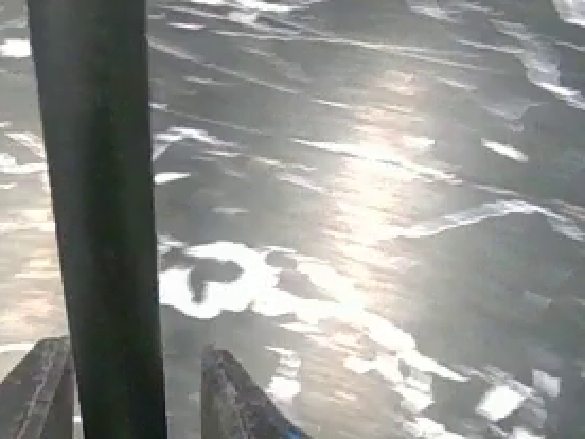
### Checking: how far is the point at [518, 102] from the point at [325, 117]? Give it in cm. Round it. Write numbers in words.
six centimetres

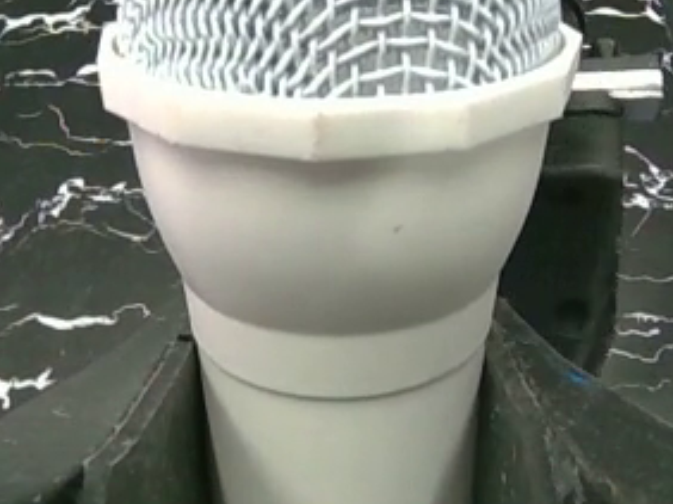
### Checking: how far is the point at [414, 483] from the point at [421, 421]? Give it in cm. Round it. Write numbers in words.
one centimetre

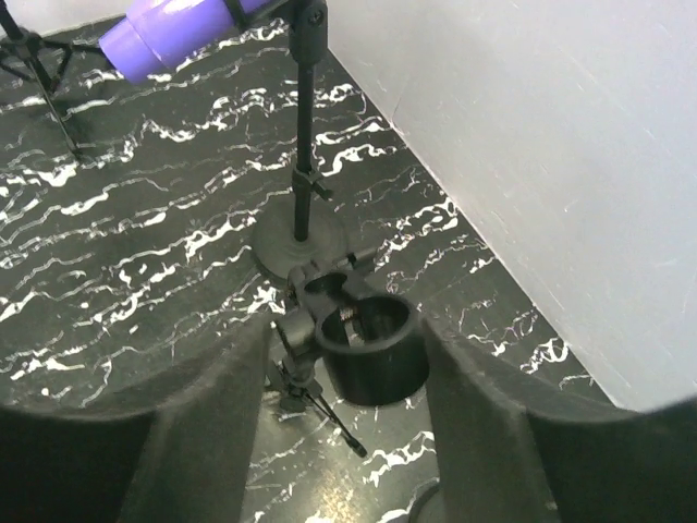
### Checking: how far is the point at [85, 381] from the point at [27, 291]? Give it in cm. Round it. Write numbers in words.
twelve centimetres

